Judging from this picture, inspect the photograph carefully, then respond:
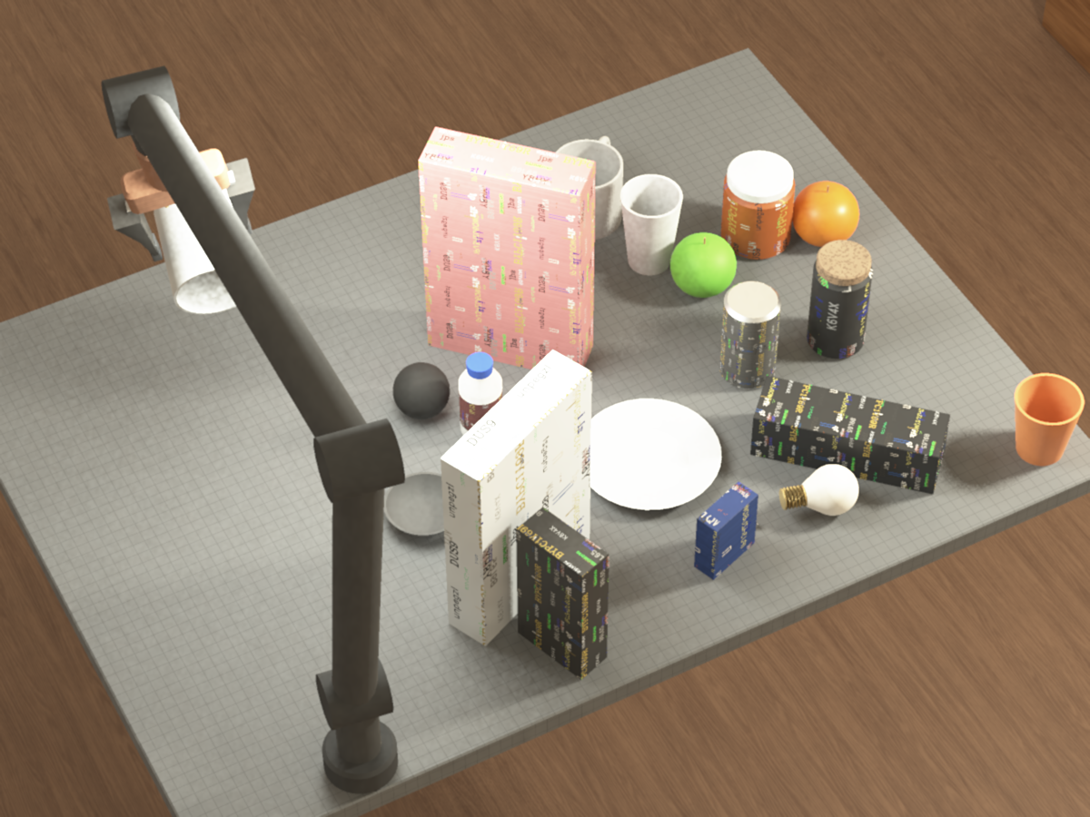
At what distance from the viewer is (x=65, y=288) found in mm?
4642

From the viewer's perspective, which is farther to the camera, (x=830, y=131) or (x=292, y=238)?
(x=830, y=131)

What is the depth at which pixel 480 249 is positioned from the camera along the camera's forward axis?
320.6cm

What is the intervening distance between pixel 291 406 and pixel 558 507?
413 millimetres

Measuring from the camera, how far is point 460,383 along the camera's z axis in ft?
10.532

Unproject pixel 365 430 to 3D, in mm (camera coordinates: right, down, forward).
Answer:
(-155, 19, 2428)

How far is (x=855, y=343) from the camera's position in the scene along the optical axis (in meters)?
3.324

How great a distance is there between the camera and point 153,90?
280.9 cm

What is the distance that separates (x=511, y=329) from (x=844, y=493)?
44.2 centimetres

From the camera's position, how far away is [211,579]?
3.128 m

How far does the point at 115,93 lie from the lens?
2.802 meters

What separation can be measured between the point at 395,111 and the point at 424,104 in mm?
53

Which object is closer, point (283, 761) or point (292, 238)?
point (283, 761)

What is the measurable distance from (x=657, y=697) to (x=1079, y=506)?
0.749 metres

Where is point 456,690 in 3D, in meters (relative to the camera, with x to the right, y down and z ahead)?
(-0.095, 0.303, 3.028)

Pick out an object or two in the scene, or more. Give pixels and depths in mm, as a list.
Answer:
- box [507, 249]: 3192 mm

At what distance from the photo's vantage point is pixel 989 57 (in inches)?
197.14
